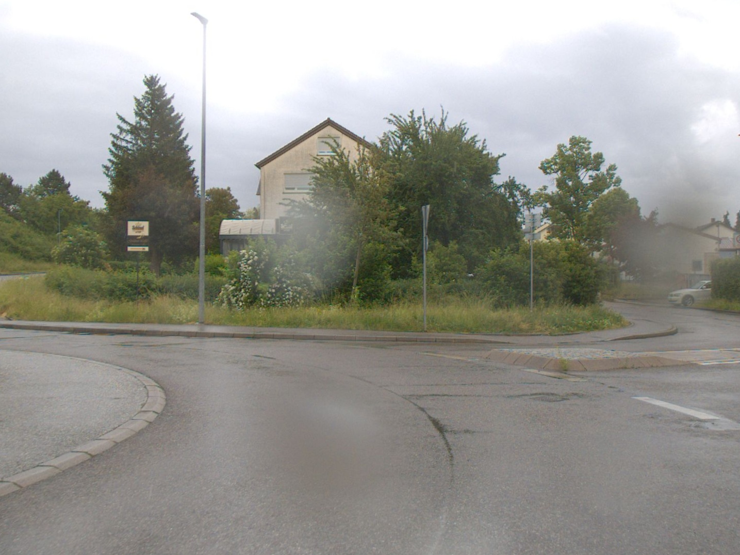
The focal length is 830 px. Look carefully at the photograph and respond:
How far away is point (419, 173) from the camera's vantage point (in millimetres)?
32994

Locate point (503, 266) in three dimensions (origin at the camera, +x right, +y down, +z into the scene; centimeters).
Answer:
(463, -35, 2898)

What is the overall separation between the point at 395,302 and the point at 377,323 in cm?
539

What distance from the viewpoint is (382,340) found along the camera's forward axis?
19363 millimetres

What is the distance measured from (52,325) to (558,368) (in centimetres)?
1516

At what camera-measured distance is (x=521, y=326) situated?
23.9 meters

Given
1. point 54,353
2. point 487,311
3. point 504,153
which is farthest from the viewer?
point 504,153

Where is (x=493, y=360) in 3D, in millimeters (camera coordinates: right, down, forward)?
(2145, 1369, 14556)

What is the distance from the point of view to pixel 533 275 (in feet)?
88.1

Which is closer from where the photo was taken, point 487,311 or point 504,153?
point 487,311

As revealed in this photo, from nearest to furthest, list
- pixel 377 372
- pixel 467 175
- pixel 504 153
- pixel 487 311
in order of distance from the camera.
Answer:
pixel 377 372, pixel 487 311, pixel 467 175, pixel 504 153

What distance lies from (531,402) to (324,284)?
2108 cm

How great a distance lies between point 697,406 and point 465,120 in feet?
94.0

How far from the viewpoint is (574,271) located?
100 feet

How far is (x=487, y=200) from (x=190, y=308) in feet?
53.7

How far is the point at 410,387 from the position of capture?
10.6 meters

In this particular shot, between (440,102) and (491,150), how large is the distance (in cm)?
468

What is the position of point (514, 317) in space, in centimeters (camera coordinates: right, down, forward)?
(417, 110, 2416)

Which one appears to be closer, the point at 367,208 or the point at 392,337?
the point at 392,337

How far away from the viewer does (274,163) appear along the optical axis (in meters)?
64.0

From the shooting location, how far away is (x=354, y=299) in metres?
25.6

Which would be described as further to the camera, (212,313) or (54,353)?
(212,313)

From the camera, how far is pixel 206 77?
22922mm
